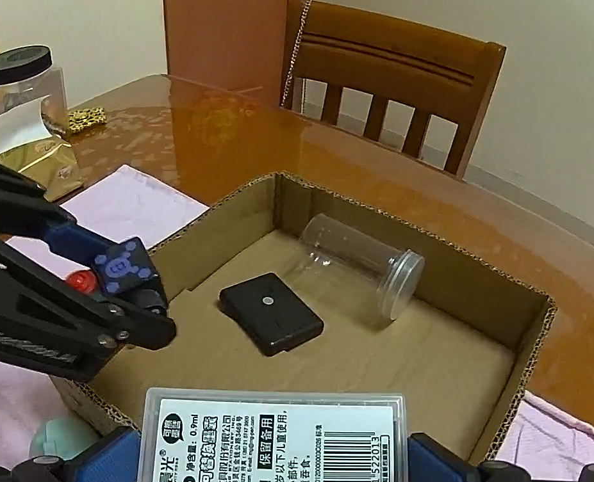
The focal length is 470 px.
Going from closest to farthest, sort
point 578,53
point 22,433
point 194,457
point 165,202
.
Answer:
1. point 194,457
2. point 22,433
3. point 165,202
4. point 578,53

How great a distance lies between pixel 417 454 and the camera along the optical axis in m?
0.117

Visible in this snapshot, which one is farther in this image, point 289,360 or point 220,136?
point 220,136

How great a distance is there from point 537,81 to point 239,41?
1.255m

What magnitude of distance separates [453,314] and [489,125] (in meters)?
1.836

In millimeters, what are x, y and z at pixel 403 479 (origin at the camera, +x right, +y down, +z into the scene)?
(31, 66, 120)

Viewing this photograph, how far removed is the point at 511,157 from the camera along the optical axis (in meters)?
1.963

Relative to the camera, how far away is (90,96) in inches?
54.28

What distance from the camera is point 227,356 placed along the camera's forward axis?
321 millimetres

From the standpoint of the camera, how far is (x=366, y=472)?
0.122 meters

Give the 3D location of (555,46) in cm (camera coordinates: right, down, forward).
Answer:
(101.4, -81.5, 158.2)

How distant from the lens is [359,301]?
374 millimetres

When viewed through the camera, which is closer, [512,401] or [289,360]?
[512,401]

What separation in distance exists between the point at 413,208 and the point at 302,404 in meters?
0.406

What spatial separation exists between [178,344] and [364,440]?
225mm

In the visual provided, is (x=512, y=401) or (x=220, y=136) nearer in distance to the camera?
(x=512, y=401)

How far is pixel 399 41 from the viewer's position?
767 millimetres

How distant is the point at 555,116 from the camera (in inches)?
68.38

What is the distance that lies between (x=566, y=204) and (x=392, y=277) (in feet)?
6.351

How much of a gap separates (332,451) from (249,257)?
287 millimetres

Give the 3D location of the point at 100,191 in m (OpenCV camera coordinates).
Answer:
(-0.217, -0.062, 0.503)

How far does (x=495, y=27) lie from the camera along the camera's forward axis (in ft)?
5.578

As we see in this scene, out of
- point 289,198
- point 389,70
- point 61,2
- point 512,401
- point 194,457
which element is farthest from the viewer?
point 61,2
